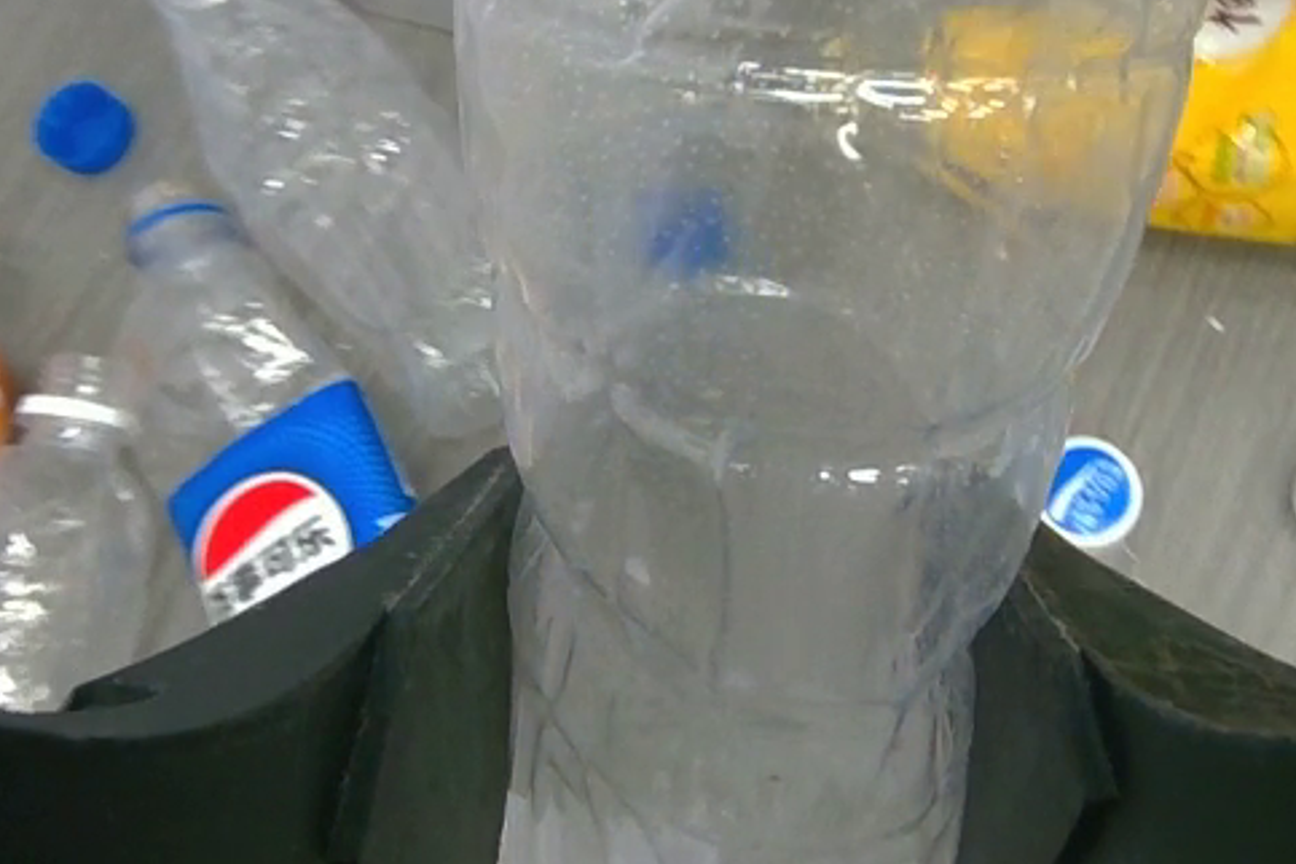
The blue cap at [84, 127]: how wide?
32 millimetres
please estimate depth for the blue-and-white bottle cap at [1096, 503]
308 millimetres
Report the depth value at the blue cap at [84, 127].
396 millimetres
